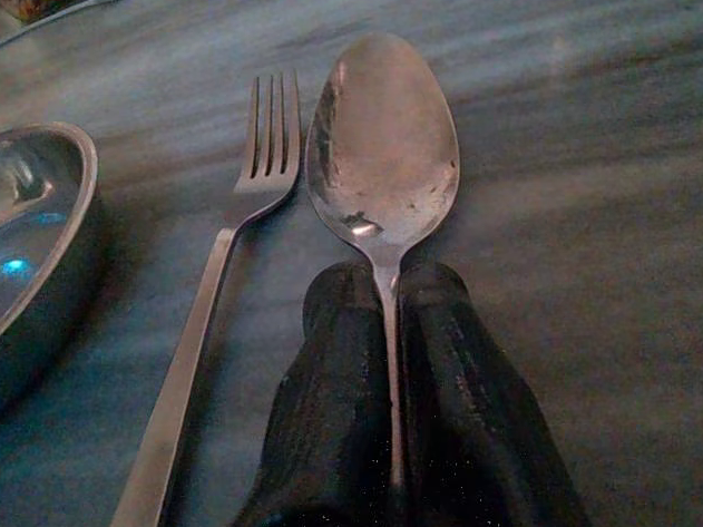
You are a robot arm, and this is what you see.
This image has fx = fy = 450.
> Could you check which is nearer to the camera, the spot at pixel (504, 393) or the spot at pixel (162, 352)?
The spot at pixel (504, 393)
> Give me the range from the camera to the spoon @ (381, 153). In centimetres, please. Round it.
12 cm
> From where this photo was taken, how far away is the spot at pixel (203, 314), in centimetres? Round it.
10 cm
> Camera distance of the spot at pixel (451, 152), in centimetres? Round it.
12 cm
